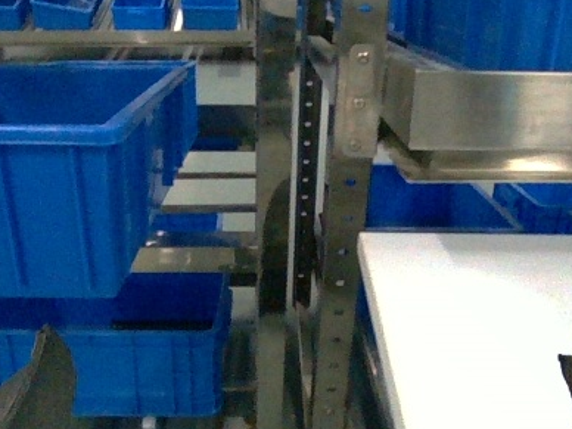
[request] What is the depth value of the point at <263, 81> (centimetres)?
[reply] 63.1 cm.
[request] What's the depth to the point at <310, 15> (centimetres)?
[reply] 121.4 cm.
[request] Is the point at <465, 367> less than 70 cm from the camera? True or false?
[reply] True.
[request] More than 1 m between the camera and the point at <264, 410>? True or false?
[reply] False.
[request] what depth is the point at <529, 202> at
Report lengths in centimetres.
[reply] 141.0 cm.
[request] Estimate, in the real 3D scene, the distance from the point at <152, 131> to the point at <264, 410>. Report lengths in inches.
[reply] 17.1 in.
